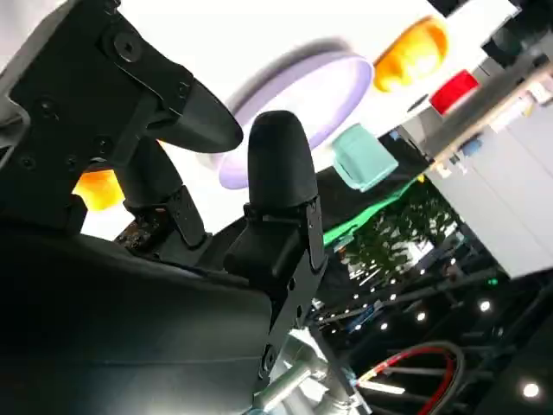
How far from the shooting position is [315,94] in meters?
0.361

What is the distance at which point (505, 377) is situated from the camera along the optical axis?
2.875m

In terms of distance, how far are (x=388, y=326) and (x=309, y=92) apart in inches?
180.12

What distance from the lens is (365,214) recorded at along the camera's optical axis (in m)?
1.168

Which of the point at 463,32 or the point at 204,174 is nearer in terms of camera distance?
the point at 204,174

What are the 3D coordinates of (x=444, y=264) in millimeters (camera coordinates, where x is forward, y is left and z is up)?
(4291, -2135, -688)

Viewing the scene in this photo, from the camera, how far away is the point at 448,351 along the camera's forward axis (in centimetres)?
357.8

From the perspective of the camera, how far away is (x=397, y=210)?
387.0cm

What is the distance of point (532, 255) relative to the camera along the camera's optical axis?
91.06 inches

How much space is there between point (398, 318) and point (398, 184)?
3.708 meters

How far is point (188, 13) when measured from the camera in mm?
176

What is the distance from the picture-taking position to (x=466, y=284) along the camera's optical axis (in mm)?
4138

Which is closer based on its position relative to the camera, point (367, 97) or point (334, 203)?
point (367, 97)

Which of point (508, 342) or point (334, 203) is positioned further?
point (508, 342)

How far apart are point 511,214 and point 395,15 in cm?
245.2

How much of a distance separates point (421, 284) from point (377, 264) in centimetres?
70.8

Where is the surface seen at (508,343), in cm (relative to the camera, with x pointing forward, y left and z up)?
(317.5, -219.5, -126.0)

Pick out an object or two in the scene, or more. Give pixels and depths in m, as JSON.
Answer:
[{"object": "plate", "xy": [303, 96], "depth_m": 0.346}, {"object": "mug", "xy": [363, 156], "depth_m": 0.564}]
